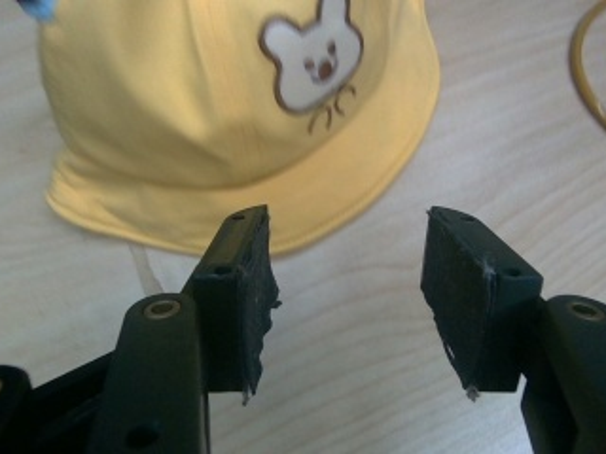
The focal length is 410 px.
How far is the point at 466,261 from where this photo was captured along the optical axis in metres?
0.081

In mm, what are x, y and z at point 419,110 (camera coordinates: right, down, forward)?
(64, -64, 226)

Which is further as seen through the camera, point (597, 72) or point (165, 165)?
point (597, 72)

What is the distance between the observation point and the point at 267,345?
18.8 cm

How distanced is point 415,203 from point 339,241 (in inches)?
1.75

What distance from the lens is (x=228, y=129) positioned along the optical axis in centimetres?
15.5

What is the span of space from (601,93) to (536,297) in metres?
0.224

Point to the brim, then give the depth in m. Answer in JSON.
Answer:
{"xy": [222, 203], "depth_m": 0.189}

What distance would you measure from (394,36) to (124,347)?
0.213 metres

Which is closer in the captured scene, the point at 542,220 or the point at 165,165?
the point at 165,165

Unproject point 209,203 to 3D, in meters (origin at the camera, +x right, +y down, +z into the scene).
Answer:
(-0.043, -0.011, 0.189)

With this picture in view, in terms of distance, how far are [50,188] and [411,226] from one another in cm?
18.1

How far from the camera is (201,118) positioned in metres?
0.152

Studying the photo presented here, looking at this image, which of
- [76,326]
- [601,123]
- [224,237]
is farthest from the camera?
[601,123]

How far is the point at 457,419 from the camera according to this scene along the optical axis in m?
0.170

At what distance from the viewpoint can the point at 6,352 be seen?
195mm

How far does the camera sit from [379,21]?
174 millimetres

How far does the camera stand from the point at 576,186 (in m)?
0.209
